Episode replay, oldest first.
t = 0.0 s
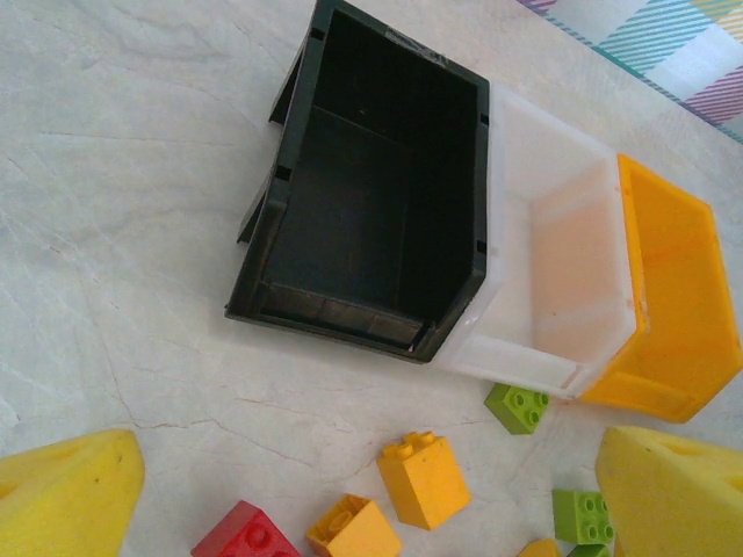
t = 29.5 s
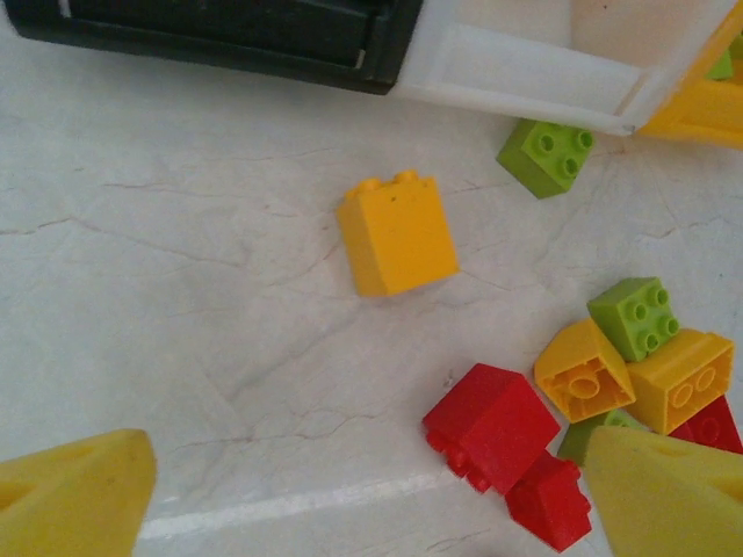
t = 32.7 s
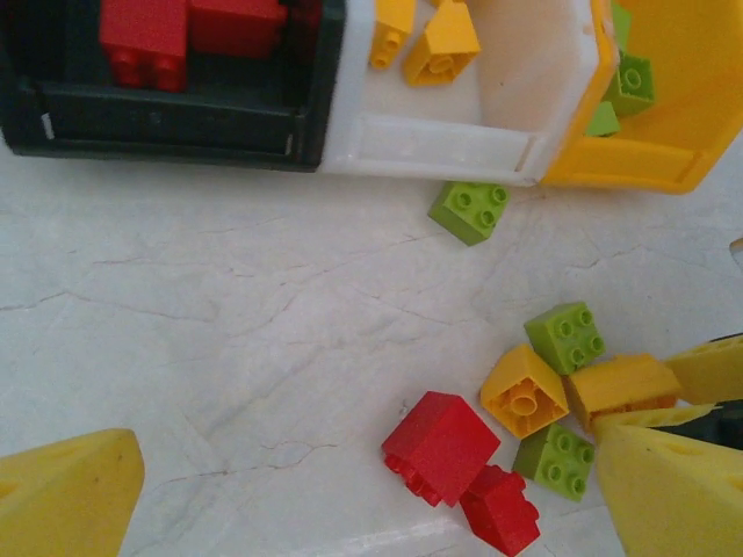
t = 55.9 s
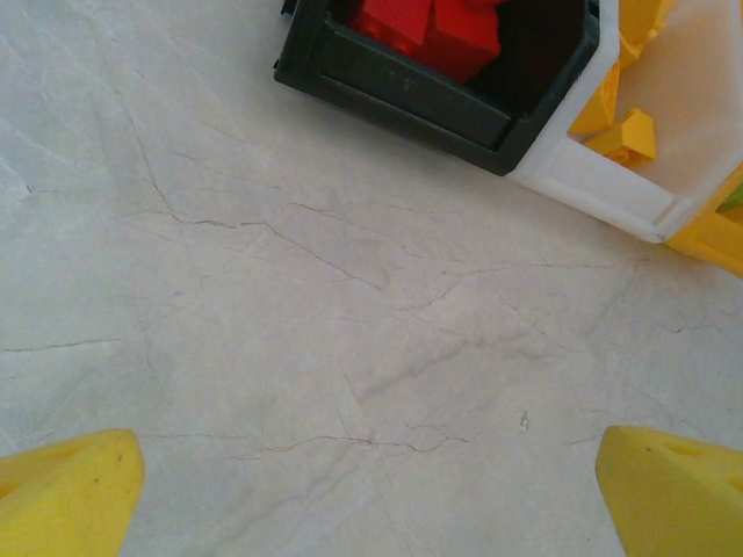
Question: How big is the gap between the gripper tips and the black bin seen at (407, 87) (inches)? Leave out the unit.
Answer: 6.0

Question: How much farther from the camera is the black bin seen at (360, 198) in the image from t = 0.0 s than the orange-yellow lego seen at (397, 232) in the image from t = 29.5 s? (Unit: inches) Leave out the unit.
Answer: 5.9

